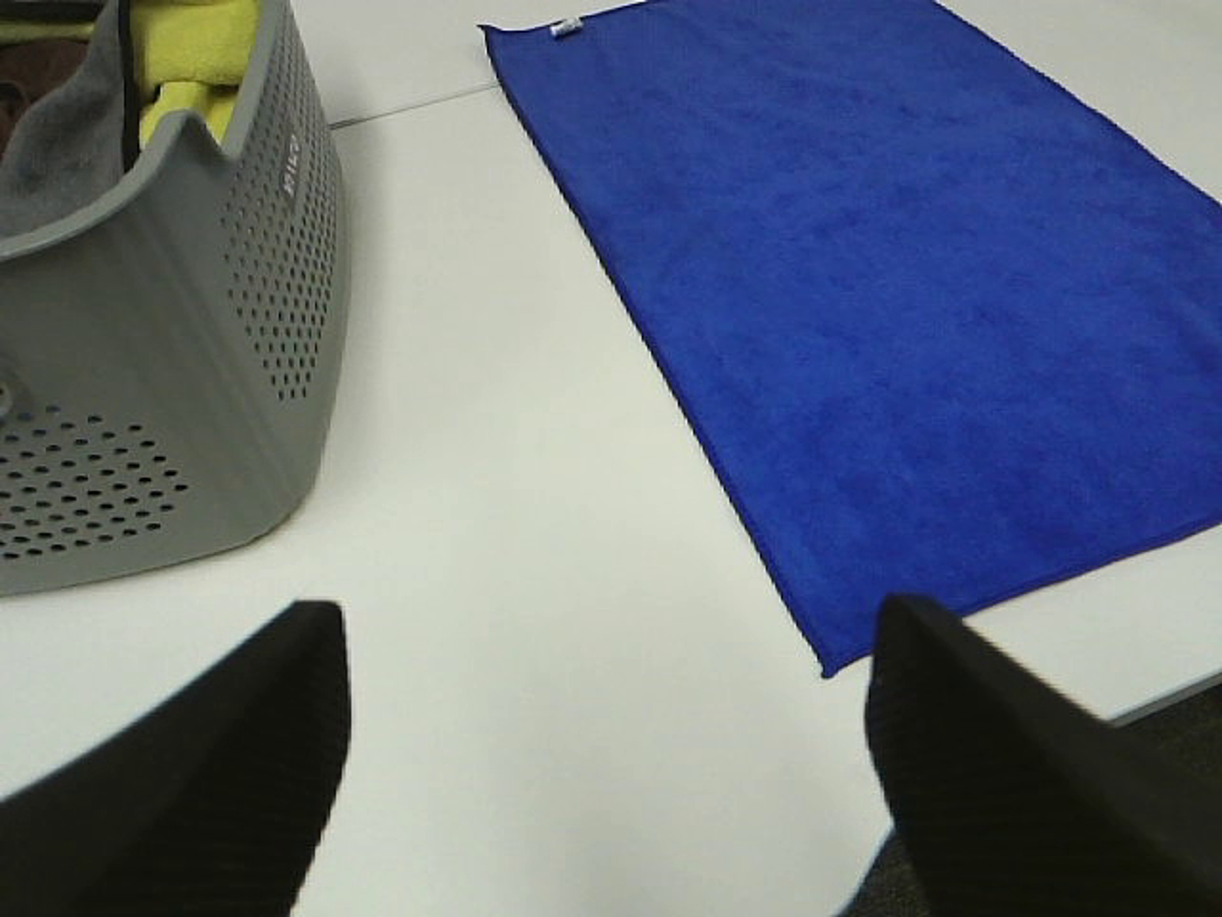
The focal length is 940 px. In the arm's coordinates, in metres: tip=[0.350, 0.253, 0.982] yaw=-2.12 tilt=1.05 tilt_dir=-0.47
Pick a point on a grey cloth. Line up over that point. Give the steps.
Grey cloth: pixel (62, 161)
Where the gripper would land: below the picture
Gap right in the picture ≈ -0.276 m
Gap up in the picture ≈ 0.330 m
Picture right, in the arm's axes = (cos(yaw), sin(yaw)) = (cos(-2.12), sin(-2.12)) = (-0.522, -0.853)
Picture up, in the arm's axes = (-sin(yaw), cos(yaw)) = (0.853, -0.522)
Move = gap right × picture right + gap up × picture up = -0.276 × (-0.522, -0.853) + 0.330 × (0.853, -0.522) = (0.426, 0.063) m
Goal = tip + move = (0.350, 0.253) + (0.426, 0.063) = (0.776, 0.316) m
Distance to move = √(0.426² + 0.063²) = 0.431 m
Lined up already (within 0.02 m)? 0.431 ≥ 0.02, so no
